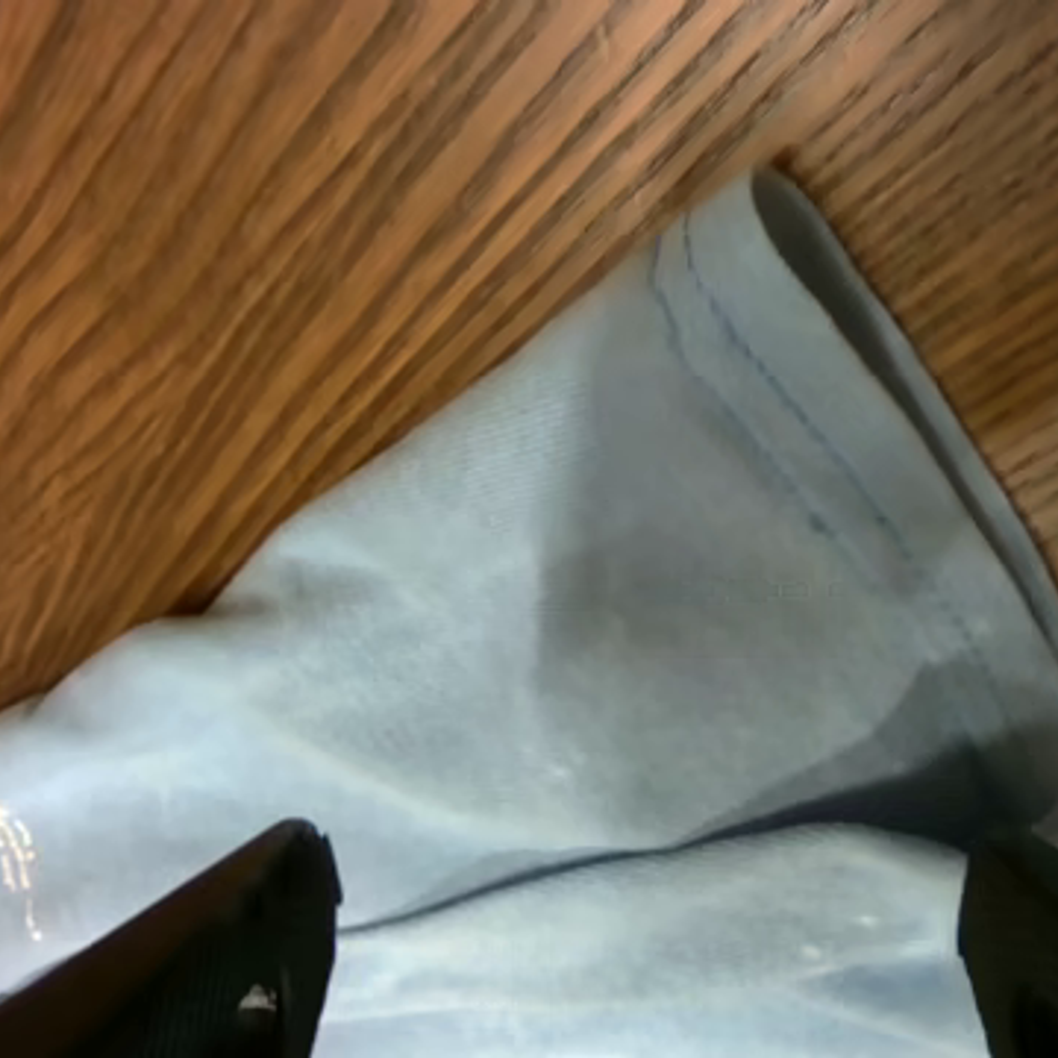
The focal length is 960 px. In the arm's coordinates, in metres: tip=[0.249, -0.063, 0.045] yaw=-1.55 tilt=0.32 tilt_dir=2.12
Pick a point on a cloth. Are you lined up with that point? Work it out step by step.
Cloth: pixel (650, 665)
Spot straight below the gripper: (747, 580)
Offset right in the image ≈ -0.013 m
Offset up in the image ≈ -0.018 m
Image right, in the arm's axes = (cos(yaw), sin(yaw)) = (cos(-1.55), sin(-1.55)) = (0.021, -1.000)
Image up, in the arm's axes = (-sin(yaw), cos(yaw)) = (1.000, 0.021)
Move = offset right × image right + offset up × image up = -0.013 × (0.021, -1.000) + (-0.018) × (1.000, 0.021) = (-0.018, 0.013) m
Target = tip + move = (0.249, -0.063) + (-0.018, 0.013) = (0.231, -0.050) m
Length of the move = √((-0.018)² + 0.013²) = 0.022 m
Lined up (within 0.02 m)? 0.022 ≥ 0.02, so no
